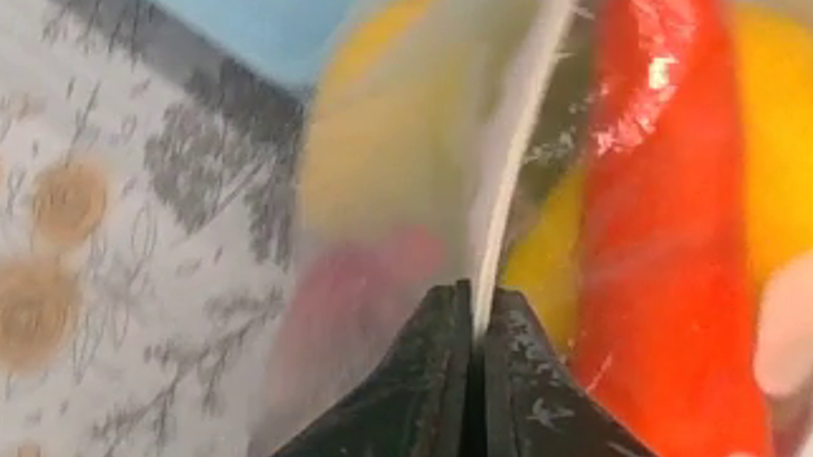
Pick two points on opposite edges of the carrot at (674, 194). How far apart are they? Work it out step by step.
Actual size ≈ 2.8 cm
Opposite edges: (583, 204), (744, 188)
Apparent size = √((744 − 583)² + (204 − 188)²) = 162 px
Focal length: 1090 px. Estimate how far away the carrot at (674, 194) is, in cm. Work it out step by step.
Depth = focal length × actual size / apparent size = 1090 × 2.8 / 162 = 18.8 cm
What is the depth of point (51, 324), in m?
0.376
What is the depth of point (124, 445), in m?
0.364
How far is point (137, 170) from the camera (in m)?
0.386
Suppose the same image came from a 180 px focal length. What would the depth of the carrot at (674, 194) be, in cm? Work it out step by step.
Depth = focal length × actual size / apparent size = 180 × 2.8 / 162 = 3.1 cm
